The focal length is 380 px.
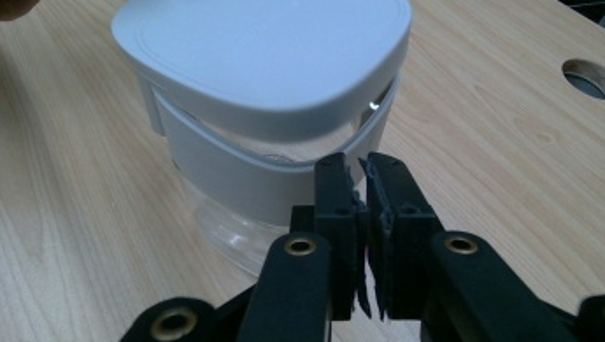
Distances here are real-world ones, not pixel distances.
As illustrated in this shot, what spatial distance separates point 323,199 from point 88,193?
179 millimetres

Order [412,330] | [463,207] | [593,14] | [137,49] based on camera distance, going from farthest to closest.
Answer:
[593,14] > [463,207] > [412,330] > [137,49]

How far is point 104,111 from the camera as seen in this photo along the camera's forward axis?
0.245m

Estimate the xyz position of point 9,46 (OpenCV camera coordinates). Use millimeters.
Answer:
(-202, -87, 271)

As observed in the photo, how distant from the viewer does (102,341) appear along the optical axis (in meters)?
0.174

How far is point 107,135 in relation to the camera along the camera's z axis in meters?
0.236

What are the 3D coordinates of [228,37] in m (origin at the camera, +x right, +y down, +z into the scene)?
(-0.023, -0.042, 0.119)

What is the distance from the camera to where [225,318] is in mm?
63

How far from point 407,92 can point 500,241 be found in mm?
122

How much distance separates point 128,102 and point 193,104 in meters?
0.163

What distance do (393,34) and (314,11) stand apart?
2.8cm

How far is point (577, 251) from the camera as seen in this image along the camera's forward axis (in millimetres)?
213

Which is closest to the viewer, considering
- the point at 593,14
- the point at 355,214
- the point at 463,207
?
the point at 355,214

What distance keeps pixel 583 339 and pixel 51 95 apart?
290 mm

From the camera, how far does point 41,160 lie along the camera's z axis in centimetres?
22.3

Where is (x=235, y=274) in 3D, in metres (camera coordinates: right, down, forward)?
(-0.033, 0.052, 0.195)

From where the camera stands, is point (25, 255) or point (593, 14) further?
point (593, 14)

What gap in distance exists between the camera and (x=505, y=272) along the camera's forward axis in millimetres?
61

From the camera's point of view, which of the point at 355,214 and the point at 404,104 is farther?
the point at 404,104

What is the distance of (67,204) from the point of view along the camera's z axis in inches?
8.24

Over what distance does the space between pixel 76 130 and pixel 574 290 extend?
0.300 m

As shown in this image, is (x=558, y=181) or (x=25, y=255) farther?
(x=558, y=181)

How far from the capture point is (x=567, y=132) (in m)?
0.264
